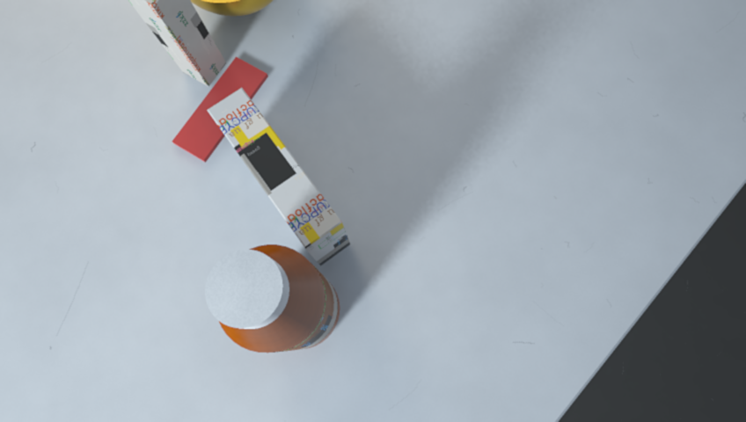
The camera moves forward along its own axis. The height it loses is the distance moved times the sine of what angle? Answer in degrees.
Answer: 75
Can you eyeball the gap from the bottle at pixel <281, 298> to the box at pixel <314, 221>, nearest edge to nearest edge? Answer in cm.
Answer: 0.5
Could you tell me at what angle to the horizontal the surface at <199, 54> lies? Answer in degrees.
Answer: 90
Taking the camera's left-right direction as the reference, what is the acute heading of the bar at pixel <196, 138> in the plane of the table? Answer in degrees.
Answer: 59
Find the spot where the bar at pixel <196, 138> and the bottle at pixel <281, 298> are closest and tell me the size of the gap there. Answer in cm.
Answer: 9.9
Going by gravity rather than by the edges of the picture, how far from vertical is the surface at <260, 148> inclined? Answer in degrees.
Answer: 90
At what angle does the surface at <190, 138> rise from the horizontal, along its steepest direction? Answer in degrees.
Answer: 0
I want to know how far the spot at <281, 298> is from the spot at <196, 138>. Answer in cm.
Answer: 19.7
